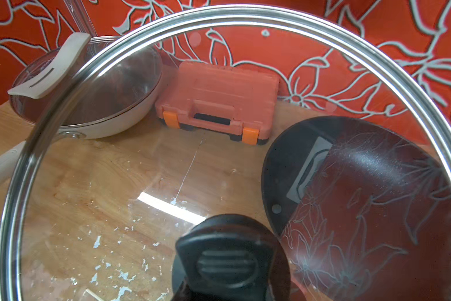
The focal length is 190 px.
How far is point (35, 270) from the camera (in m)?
0.313
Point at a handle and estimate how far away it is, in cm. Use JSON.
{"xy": [36, 87], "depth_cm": 32.5}
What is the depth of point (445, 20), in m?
0.349
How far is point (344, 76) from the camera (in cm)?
45.6
